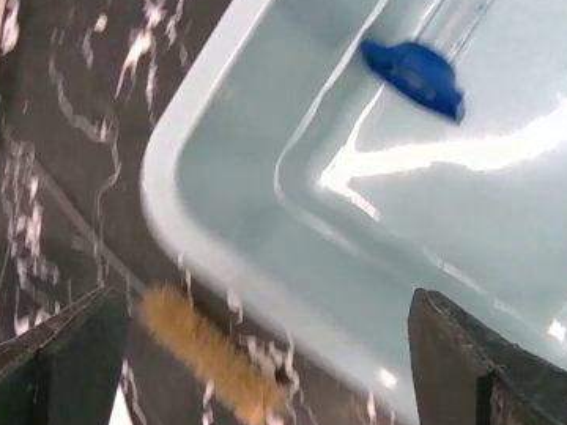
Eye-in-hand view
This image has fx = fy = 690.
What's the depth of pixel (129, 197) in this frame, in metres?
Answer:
0.373 m
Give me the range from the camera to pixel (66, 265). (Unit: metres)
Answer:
0.383 m
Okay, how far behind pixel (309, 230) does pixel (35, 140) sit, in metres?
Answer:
0.070 m
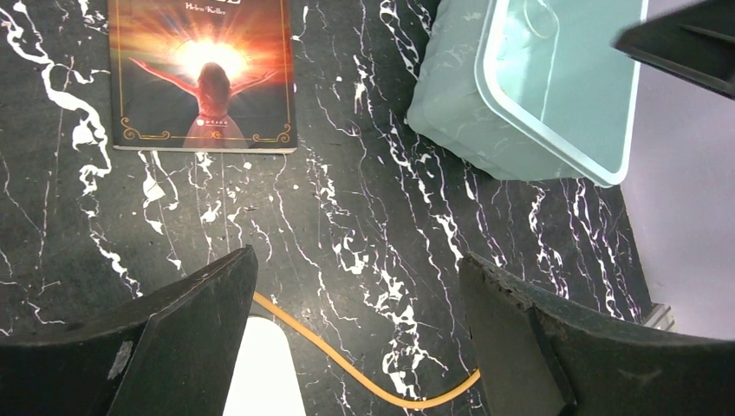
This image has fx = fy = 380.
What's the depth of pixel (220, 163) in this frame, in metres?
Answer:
0.328 m
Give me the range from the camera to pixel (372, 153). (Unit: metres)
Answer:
0.405 m
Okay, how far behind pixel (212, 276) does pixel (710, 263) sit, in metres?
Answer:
0.497 m
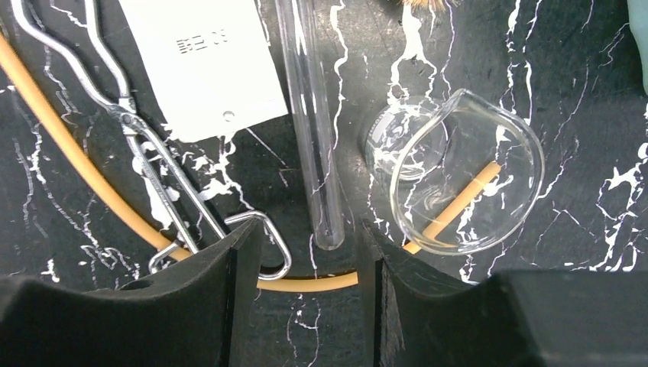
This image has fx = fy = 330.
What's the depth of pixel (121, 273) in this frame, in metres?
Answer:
0.202 m
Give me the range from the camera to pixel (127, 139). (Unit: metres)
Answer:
0.173 m
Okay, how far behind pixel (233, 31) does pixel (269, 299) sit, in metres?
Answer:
0.061 m
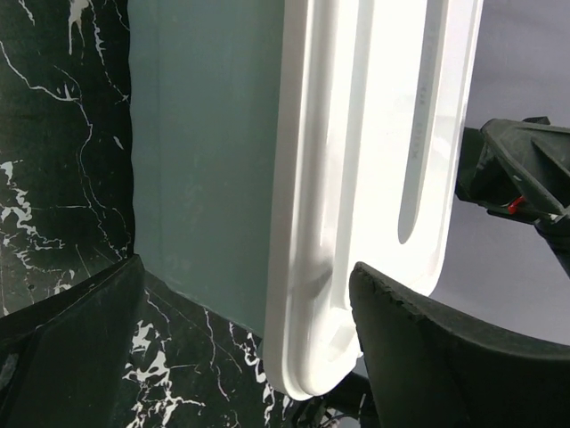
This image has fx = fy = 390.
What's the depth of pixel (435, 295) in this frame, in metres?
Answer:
0.766 m
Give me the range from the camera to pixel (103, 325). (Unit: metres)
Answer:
0.104 m
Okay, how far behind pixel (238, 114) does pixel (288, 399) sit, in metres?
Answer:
0.334 m
